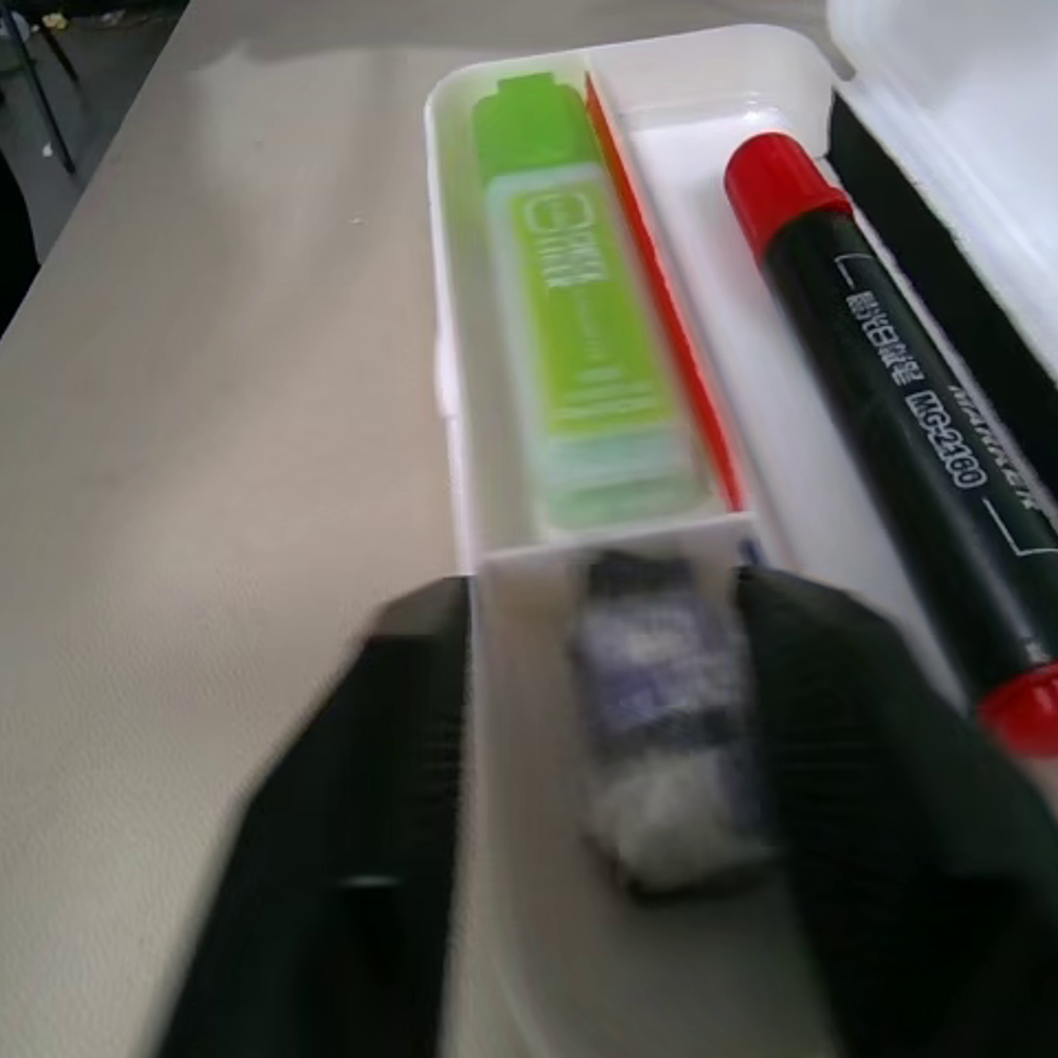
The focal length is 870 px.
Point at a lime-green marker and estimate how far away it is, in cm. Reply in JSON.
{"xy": [605, 424], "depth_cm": 12.7}
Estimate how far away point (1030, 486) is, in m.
0.131
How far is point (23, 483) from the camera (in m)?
0.163
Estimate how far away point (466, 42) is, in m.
0.251
